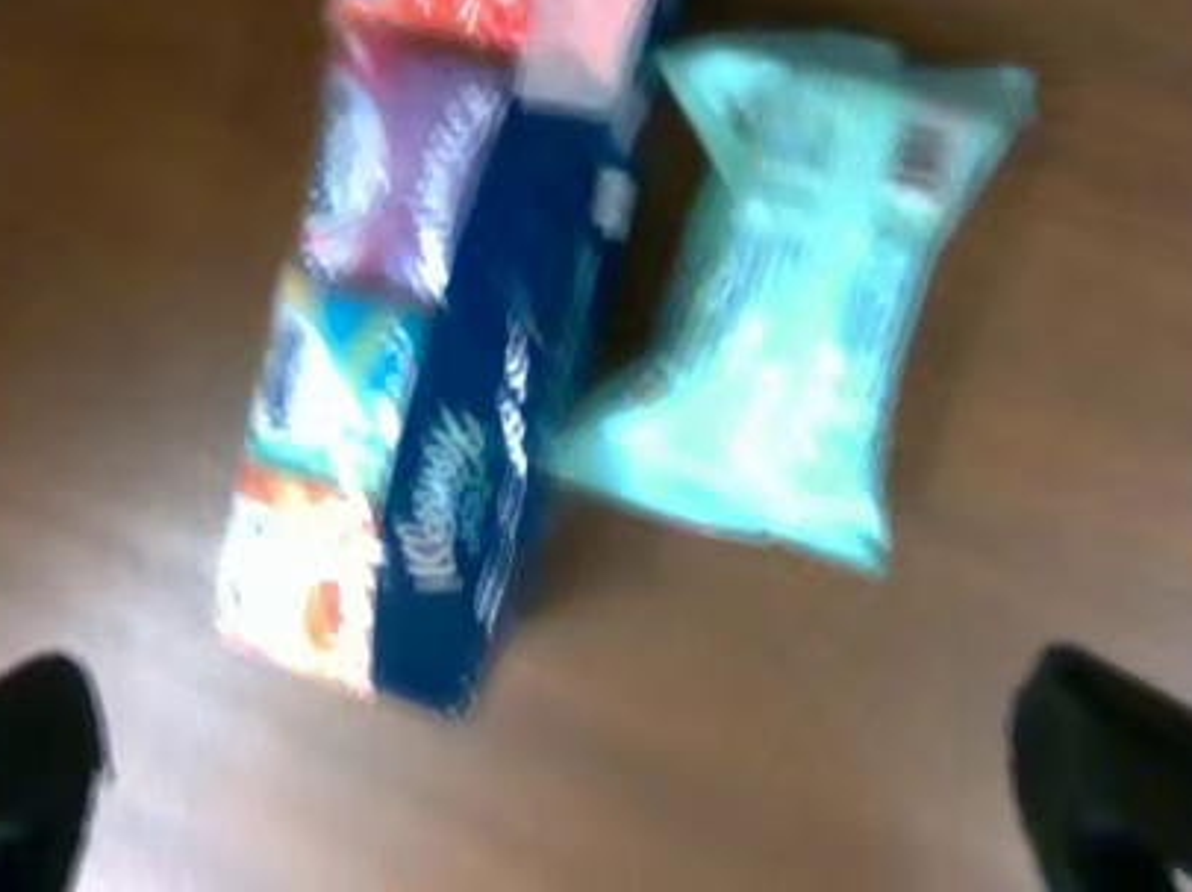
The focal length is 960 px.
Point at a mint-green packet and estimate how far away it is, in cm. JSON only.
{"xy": [734, 437], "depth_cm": 22.3}
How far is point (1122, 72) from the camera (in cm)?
22.0
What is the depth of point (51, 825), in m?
0.09
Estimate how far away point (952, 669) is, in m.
0.26
